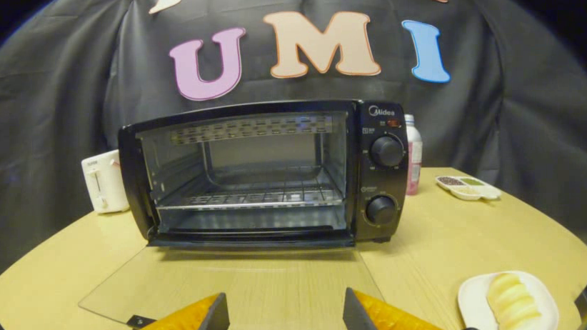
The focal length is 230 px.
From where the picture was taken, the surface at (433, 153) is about 75.8cm away.
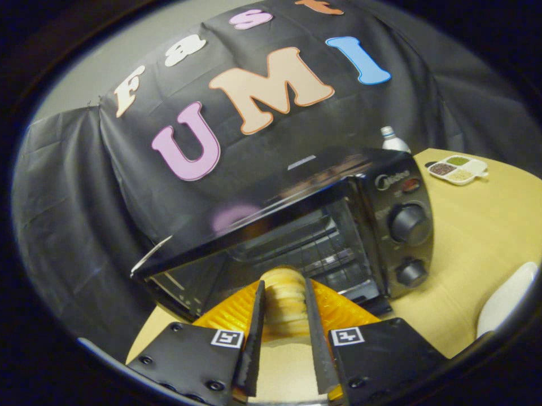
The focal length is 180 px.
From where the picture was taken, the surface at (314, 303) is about 9.3cm away.
